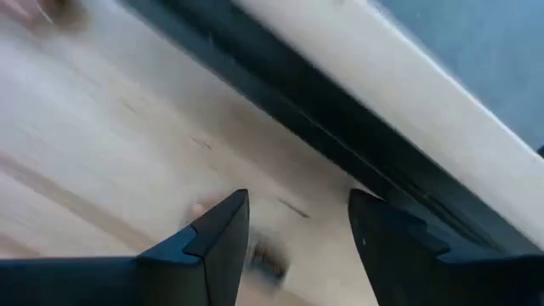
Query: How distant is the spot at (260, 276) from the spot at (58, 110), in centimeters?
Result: Around 11.3 cm, point to point.
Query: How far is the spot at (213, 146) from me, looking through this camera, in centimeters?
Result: The spot at (213, 146) sits about 11.0 cm away.
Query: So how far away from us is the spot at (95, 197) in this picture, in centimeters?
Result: It's 12.3 cm away.
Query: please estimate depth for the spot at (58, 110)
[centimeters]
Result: I'd say 10.9 cm.
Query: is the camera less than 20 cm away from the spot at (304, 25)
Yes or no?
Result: yes
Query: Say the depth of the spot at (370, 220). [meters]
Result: The depth is 0.086 m.
